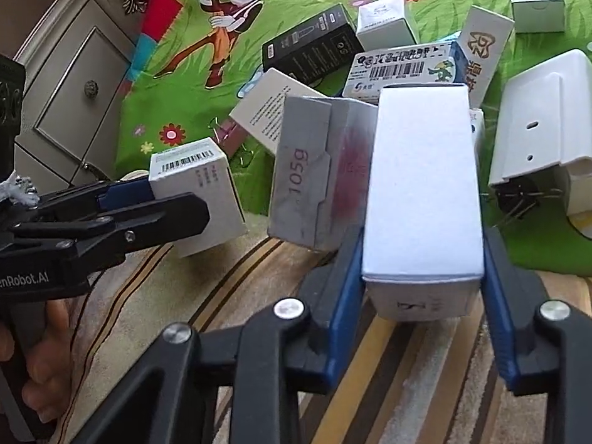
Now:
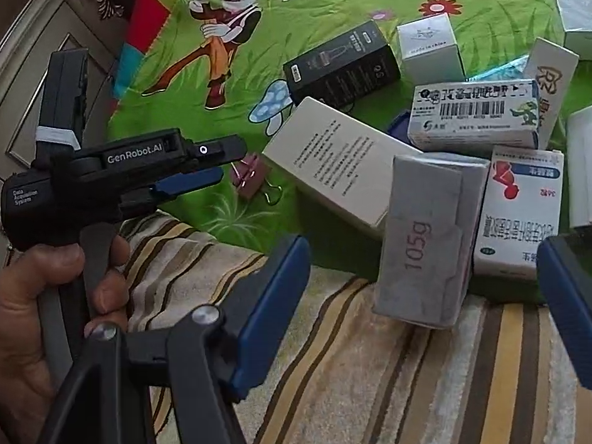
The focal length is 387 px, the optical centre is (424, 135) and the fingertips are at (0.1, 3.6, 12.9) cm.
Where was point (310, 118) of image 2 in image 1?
[269, 85]
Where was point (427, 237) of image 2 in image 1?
[305, 162]
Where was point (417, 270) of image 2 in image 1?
[297, 194]
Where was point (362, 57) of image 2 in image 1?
[324, 34]
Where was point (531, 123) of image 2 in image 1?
[444, 80]
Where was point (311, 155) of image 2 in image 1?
[264, 114]
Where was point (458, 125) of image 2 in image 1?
[383, 85]
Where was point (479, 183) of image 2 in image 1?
[346, 112]
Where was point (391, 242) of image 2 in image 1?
[279, 169]
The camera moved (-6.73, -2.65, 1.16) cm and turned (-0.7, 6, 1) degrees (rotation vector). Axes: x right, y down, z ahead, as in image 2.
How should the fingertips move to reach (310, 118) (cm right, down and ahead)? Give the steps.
In image 1: (269, 85)
Lens distortion: too large to triangulate
Depth by eye ≈ 23.7 cm
Right of the camera ≈ -7.2 cm
Down from the camera ≈ -1.1 cm
Offset = (right, down, depth) - fingertips = (-7.2, -1.1, 23.7) - (0.1, 3.6, 12.9) = (-7.3, -4.7, 10.8) cm
Between the fingers? no
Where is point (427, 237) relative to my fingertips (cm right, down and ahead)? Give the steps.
In image 1: (305, 162)
Lens distortion: small
Without the rotation = (305, 162) rotated by (0.7, -6, -1) degrees = (260, 161)
Shift in x = 260 - 427 = -167 px
Pixels from centre = 260 - 424 = -164 px
Depth = (focal length * move right - pixels from centre * move ahead) / shift = (387 * (-6.73) - (-164) * 1.16) / (-167) = (-2604.51 - (-190.24)) / (-167) = -2414.27 / (-167) = 14.5 cm
Right of the camera = (x - centre x) * depth / focal length = (427 - 424) * 14.5 / 387 = 0.1 cm
Down from the camera = (y - centre y) * depth / focal length = (237 - 135) * 14.5 / 387 = 3.8 cm
Offset = (right, down, depth) - fingertips = (0.1, 3.8, 14.5) - (0.1, 3.6, 12.9) = (0.0, 0.2, 1.6) cm
Between the fingers? maybe
